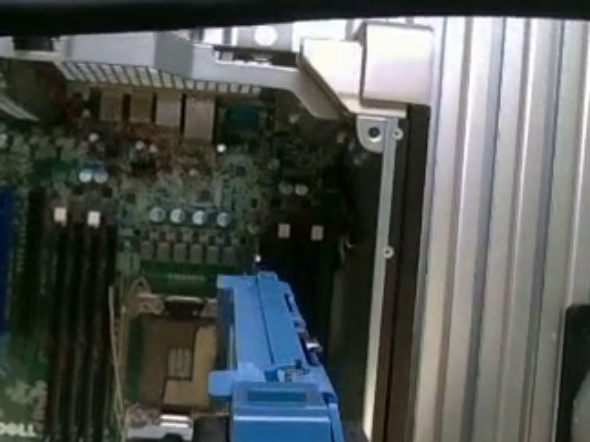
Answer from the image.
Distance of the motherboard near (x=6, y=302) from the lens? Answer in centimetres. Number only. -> 43.3
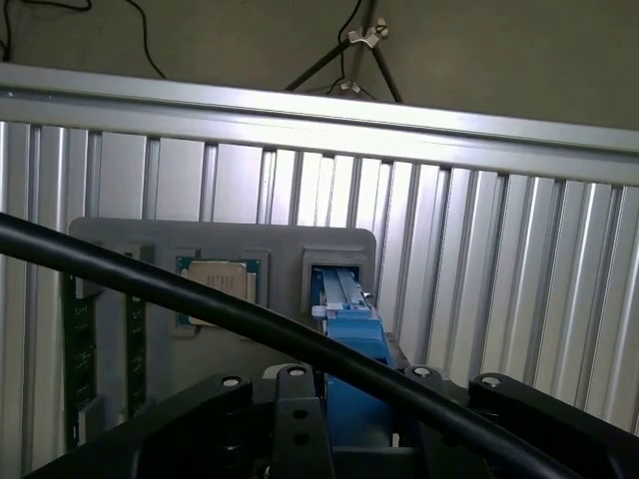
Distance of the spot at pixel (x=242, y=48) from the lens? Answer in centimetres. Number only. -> 108.2
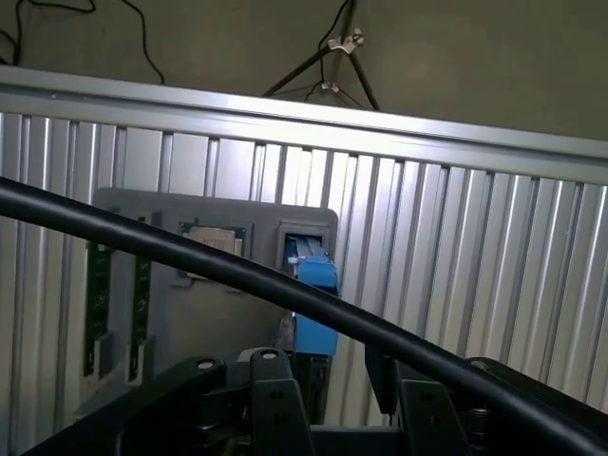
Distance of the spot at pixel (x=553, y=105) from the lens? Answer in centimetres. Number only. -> 119.8
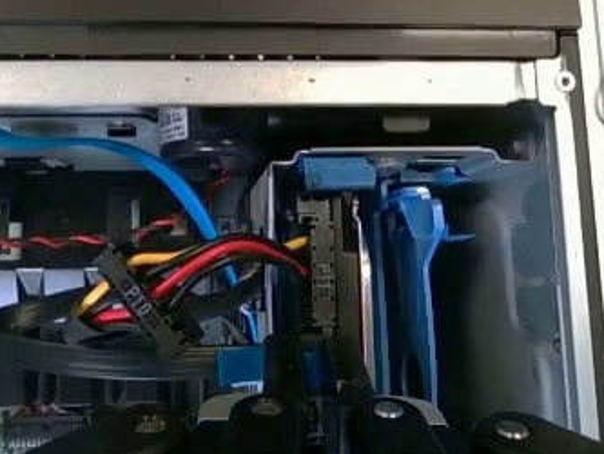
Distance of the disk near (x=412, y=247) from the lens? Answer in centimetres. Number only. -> 20.5
